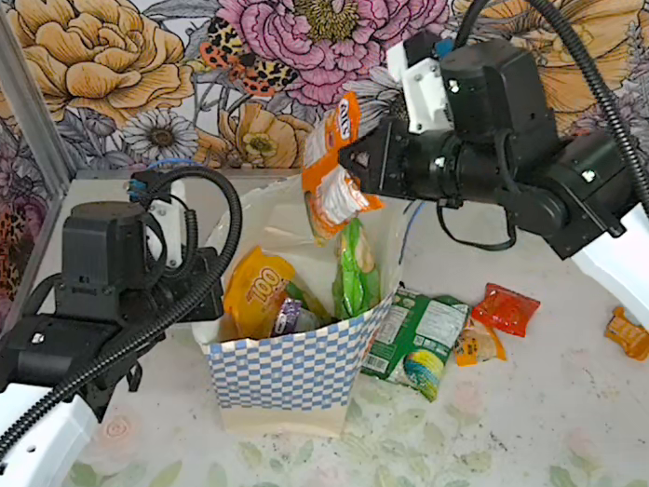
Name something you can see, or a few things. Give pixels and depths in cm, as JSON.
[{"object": "green white snack packet", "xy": [412, 338], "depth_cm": 98.5}, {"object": "small orange white candy packet", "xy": [479, 343], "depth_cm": 99.1}, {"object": "red snack packet", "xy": [507, 311], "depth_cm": 101.2}]
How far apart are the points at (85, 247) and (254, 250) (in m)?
0.44
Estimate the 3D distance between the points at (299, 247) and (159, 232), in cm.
42.4
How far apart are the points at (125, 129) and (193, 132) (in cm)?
11.4
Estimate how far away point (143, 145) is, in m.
1.23
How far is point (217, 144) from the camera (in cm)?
122.3
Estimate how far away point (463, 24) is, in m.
0.58
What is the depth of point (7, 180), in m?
1.09
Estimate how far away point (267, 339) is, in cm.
69.8
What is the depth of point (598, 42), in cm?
107.6
